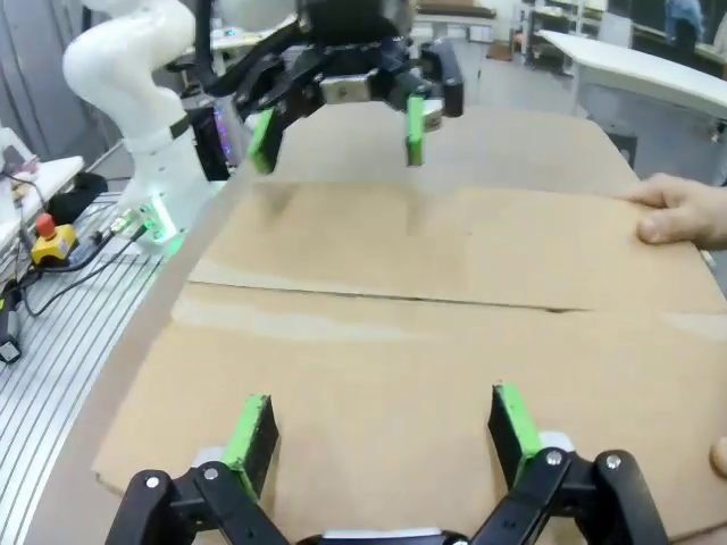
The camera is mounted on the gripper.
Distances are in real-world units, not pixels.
Query: Between the spot at x=654, y=489 and the spot at x=629, y=39, how far is it? Reply in plain English.
Result: Measured point to point, the spot at x=629, y=39 and the spot at x=654, y=489 are 498.5 centimeters apart.
Query: distance from camera to the spot at x=265, y=158? Reply in plain English.
Result: The camera sees the spot at x=265, y=158 at a depth of 23.6 centimeters.
Query: Say the depth of the spot at x=99, y=154. Reply in plain English.
Result: Seen from the camera, the spot at x=99, y=154 lies at a depth of 260.6 centimeters.
Query: How far from the camera would you say the spot at x=499, y=97 is? Reply in plain English.
Result: The distance from the camera to the spot at x=499, y=97 is 280.0 centimeters.
Query: The spot at x=365, y=52 vs the spot at x=629, y=39, which is nearer the lens? Reply in plain English.
Result: Of the spot at x=365, y=52 and the spot at x=629, y=39, nearest the camera position is the spot at x=365, y=52.
